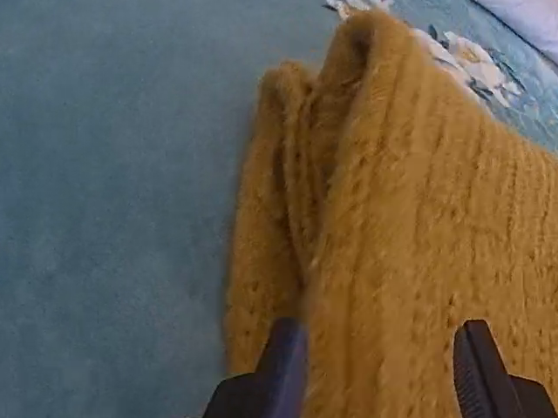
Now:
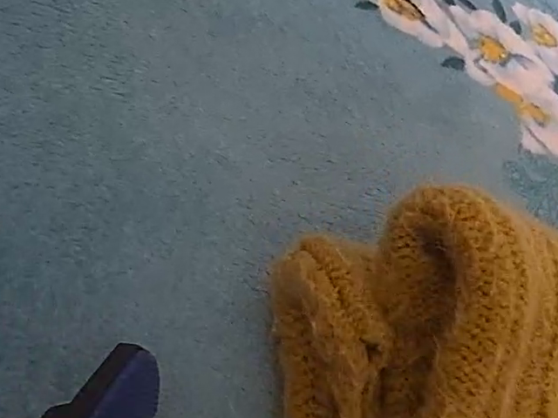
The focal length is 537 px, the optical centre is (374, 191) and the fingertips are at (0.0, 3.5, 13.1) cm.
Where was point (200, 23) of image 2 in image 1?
out of view
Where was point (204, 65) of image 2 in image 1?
[226, 8]
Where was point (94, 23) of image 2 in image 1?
out of view
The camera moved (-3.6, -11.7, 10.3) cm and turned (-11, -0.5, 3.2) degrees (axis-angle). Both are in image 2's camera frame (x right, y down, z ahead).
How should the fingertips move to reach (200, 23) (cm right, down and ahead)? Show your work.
Same point in image 1: out of view, so can't triangulate
Estimated depth ≈ 17.7 cm
Right of the camera ≈ -6.2 cm
Down from the camera ≈ -6.0 cm
Offset = (right, down, depth) - fingertips = (-6.2, -6.0, 17.7) - (0.0, 3.5, 13.1) = (-6.2, -9.5, 4.6) cm
Would closing now pinch that exact spot? no
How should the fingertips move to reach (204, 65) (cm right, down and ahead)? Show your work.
Same point in image 1: (226, 8)
Lens distortion: too large to triangulate
Estimated depth ≈ 17.0 cm
Right of the camera ≈ -5.7 cm
Down from the camera ≈ -4.2 cm
Offset = (right, down, depth) - fingertips = (-5.7, -4.2, 17.0) - (0.0, 3.5, 13.1) = (-5.7, -7.7, 3.9) cm
Would closing now pinch that exact spot? no
